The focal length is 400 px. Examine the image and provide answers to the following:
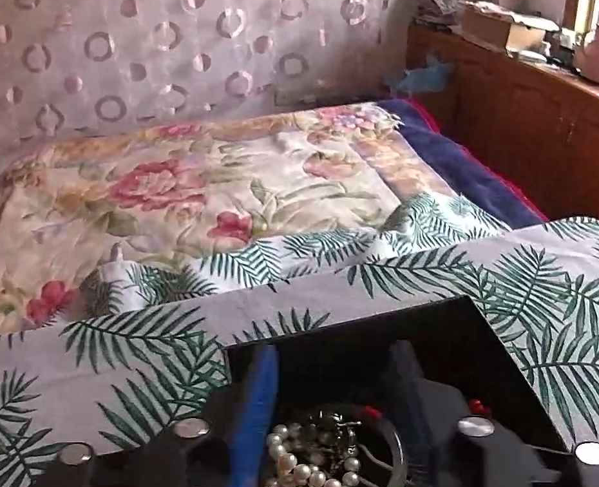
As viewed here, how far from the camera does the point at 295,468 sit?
154 mm

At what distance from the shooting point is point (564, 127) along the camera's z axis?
1149 millimetres

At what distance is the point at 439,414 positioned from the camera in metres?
0.082

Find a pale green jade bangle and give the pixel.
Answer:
(392, 484)

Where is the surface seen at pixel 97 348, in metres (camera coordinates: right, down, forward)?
(-0.137, 0.069, 0.235)

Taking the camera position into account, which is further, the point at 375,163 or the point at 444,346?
the point at 375,163

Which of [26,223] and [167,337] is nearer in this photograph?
[167,337]

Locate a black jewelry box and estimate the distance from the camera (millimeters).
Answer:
(489, 355), 172 millimeters

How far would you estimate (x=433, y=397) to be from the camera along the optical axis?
0.089m

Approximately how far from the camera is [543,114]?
1228 mm

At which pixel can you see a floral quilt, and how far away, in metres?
[206,195], 0.915 metres

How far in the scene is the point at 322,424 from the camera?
17.9 cm

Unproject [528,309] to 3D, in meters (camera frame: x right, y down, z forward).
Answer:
(0.167, 0.048, 0.252)

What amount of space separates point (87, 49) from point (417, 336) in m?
1.930

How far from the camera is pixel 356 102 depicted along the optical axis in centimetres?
205.0

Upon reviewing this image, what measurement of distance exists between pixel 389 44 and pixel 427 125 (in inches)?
37.38

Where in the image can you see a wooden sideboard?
(592, 124)

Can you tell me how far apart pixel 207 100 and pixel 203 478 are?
6.540ft

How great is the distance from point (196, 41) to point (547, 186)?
1.660m

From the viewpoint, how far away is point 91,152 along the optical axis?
3.630 feet

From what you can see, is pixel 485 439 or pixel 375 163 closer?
pixel 485 439
